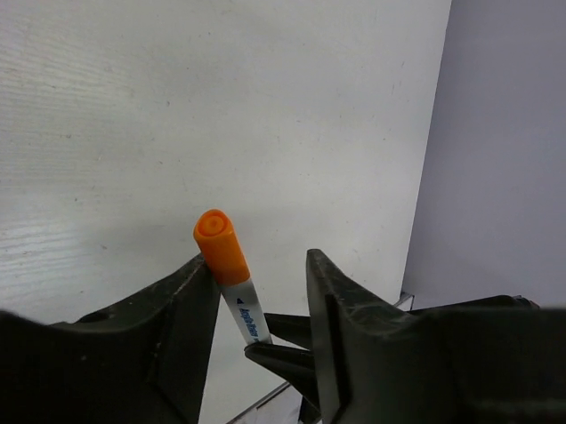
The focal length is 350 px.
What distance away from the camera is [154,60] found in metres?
0.21

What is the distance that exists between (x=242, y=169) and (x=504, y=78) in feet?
1.82

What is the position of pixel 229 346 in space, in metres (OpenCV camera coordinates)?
(-0.050, 0.124, 0.320)

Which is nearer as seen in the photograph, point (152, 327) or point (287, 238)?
point (152, 327)

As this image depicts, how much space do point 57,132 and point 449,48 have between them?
68.7 centimetres

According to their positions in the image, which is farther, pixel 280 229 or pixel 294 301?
pixel 294 301

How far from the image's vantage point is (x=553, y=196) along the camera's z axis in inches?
22.82

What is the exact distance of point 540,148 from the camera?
583 mm

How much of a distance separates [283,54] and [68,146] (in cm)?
19.1

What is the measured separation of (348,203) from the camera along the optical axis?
447 millimetres

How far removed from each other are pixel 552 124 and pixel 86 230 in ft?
2.24

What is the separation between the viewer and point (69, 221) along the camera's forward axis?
0.629 feet

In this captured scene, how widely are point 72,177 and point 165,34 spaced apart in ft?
0.34

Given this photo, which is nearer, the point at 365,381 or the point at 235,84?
the point at 365,381

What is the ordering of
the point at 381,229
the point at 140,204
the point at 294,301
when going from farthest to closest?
the point at 381,229 > the point at 294,301 > the point at 140,204

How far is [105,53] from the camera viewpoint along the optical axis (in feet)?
0.62

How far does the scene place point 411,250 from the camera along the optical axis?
731 millimetres

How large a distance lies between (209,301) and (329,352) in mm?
55

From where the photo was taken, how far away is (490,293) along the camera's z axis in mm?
649

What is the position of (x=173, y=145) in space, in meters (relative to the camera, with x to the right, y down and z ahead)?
(-0.074, -0.045, 0.234)

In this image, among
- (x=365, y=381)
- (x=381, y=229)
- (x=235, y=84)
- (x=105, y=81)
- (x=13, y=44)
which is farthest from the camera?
(x=381, y=229)

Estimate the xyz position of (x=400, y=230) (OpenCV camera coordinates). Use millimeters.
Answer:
(209, 33, 622)

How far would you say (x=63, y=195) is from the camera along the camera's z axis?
0.19 meters
